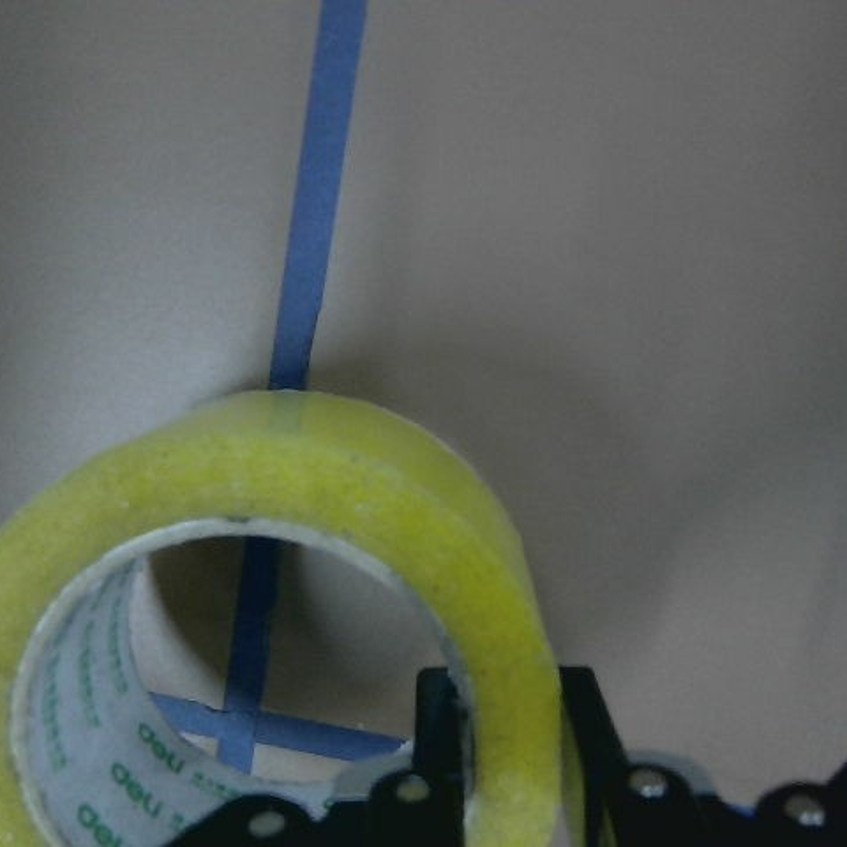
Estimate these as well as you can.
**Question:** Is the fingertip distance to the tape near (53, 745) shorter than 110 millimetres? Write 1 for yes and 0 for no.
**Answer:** 1

